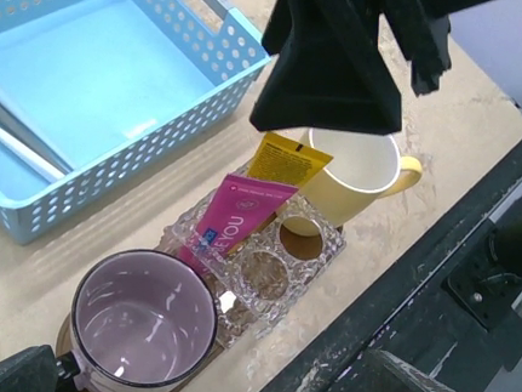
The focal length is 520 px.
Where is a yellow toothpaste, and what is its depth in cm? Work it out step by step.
Pixel: (286, 160)
Endpoints: (257, 152), (314, 174)
Size in the image = √((314 - 257)² + (174 - 152)²) = 61 px
Physical size ≈ 4.0 cm
Distance = focal length · physical size / size in the image = 520 · 4.0 / 61 = 34.1 cm
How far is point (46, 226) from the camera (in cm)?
42.5
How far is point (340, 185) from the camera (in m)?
0.391
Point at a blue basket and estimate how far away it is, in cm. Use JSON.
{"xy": [101, 51], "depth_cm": 52.5}
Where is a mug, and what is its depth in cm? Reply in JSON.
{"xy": [368, 172], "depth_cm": 42.0}
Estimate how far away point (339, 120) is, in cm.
24.7
